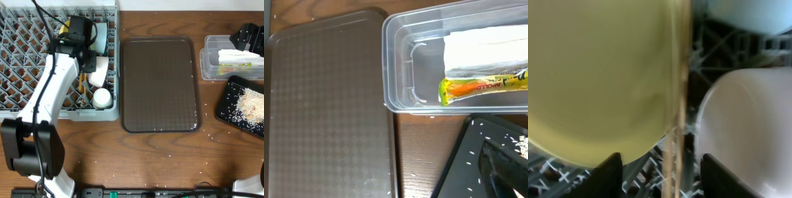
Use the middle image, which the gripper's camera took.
- the white wrapper at [512, 48] left/right of gripper: right
- the green-and-yellow sachet at [492, 84] horizontal side vs hand: right
- forward end effector travel left to the white wrapper at [512, 48]: 22.4 cm
- the green-and-yellow sachet at [492, 84] depth from viewpoint: 30.6 cm
